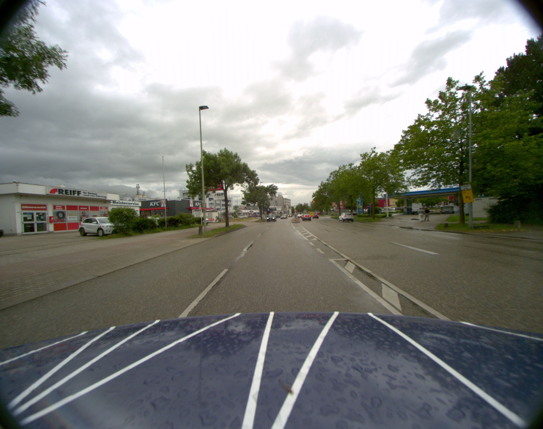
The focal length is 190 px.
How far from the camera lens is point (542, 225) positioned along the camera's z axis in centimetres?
1389

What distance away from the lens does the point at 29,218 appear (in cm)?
1788

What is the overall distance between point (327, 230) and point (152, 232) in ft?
54.4

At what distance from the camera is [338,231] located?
1716 cm

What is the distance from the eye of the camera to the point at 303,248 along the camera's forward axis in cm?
938

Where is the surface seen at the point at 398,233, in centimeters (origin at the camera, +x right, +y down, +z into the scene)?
(995, 135, 1506)

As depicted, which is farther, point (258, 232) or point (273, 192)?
point (273, 192)

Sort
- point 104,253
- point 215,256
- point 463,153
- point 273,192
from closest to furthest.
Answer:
point 215,256
point 104,253
point 463,153
point 273,192

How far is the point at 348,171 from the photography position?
30.8 m

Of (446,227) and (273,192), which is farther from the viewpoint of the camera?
(273,192)

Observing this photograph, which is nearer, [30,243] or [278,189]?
[30,243]

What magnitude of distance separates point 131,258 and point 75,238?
13.0 metres

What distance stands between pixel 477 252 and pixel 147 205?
59295mm

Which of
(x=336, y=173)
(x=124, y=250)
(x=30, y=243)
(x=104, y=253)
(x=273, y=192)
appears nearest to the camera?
(x=104, y=253)

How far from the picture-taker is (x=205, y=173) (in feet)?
56.3

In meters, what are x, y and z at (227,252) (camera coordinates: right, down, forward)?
(-2.10, 1.68, 8.90)

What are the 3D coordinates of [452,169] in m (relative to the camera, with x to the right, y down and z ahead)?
(13.59, -3.52, 14.39)

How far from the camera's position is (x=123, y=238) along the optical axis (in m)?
14.3

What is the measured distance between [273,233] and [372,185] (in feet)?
80.1

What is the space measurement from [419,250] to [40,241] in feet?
77.2

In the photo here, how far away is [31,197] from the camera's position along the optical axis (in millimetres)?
18093

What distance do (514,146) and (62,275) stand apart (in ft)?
70.6

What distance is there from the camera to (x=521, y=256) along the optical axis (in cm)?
682
